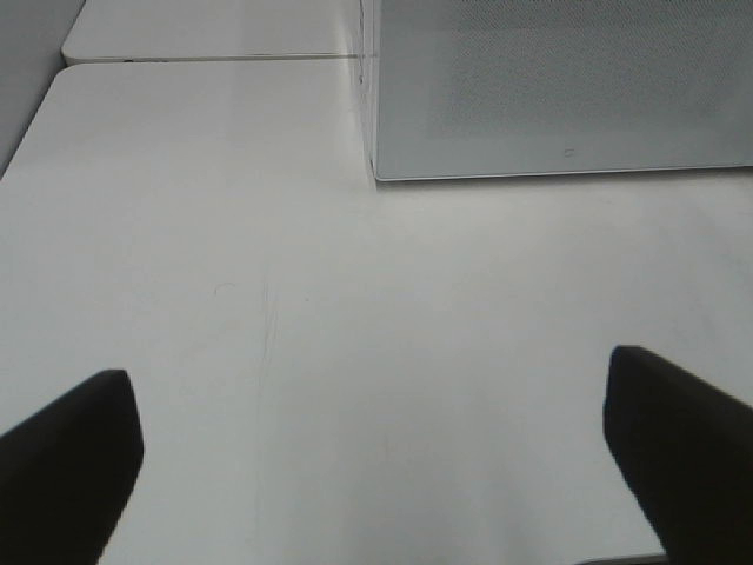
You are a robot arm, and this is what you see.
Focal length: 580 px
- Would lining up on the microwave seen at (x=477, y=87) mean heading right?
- Yes.
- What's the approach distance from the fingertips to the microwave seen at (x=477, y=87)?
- Close to 38.9 cm.
